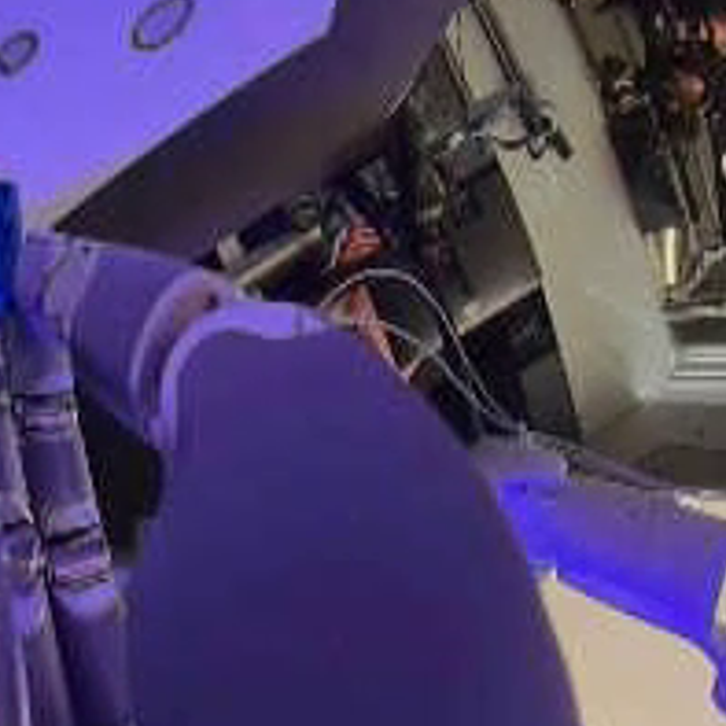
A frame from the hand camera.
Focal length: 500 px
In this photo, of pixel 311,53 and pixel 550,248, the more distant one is pixel 550,248.
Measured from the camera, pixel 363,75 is 0.4 meters away.
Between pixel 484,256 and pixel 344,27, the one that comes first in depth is pixel 344,27.
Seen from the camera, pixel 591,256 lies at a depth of 2.9 meters.
